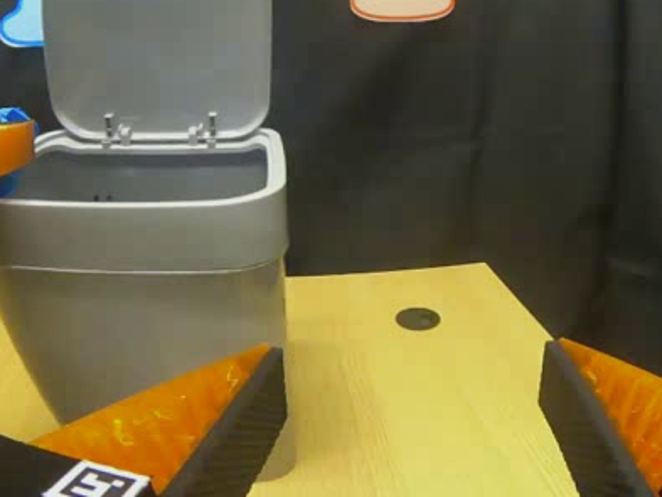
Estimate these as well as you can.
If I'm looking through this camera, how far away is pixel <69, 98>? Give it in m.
Estimated at 0.434 m.
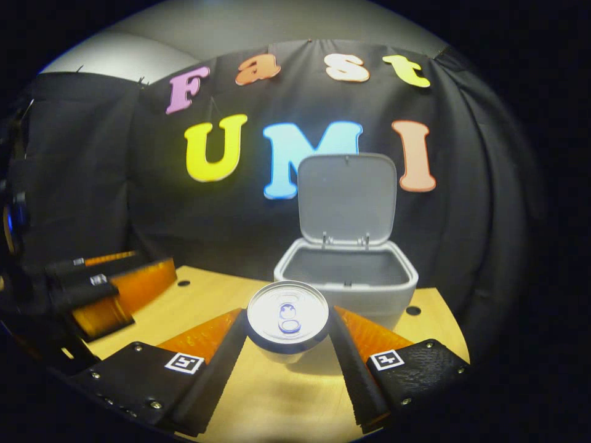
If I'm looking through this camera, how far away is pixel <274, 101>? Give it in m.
Estimated at 0.644 m.
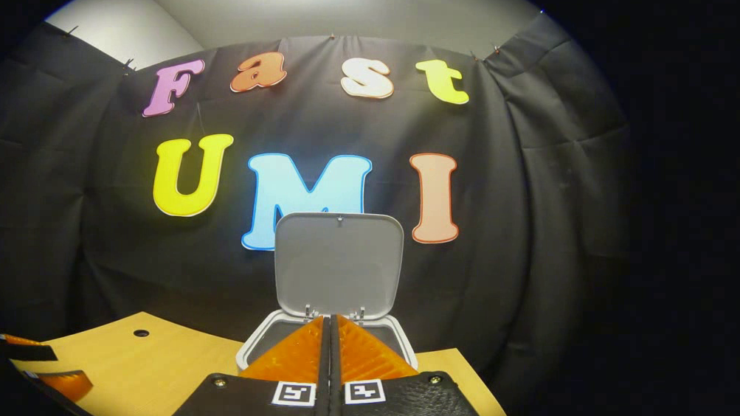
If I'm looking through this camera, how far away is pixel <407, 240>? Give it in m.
Estimated at 0.674 m.
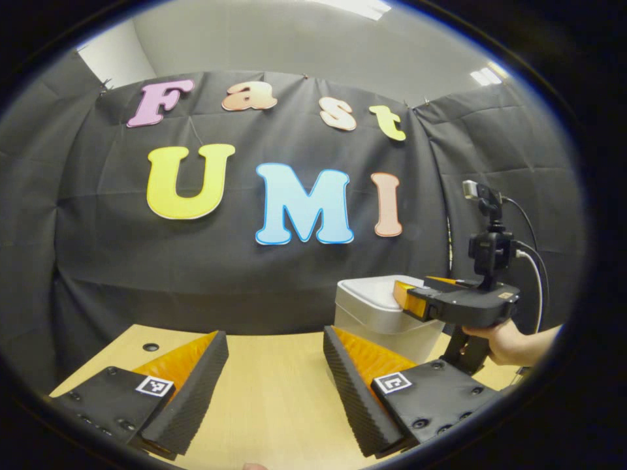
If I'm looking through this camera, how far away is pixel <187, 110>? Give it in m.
Estimated at 0.692 m.
